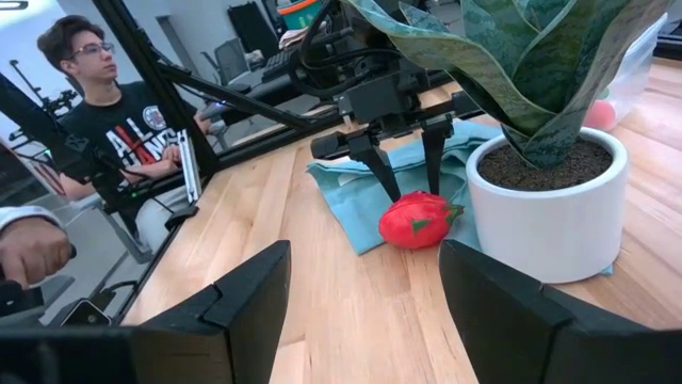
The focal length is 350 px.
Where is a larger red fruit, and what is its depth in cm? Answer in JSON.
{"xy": [416, 223], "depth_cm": 29.5}
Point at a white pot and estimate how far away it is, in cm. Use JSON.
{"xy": [550, 233], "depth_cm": 21.3}
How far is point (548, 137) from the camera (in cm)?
20.5
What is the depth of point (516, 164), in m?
0.24
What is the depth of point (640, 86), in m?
0.36
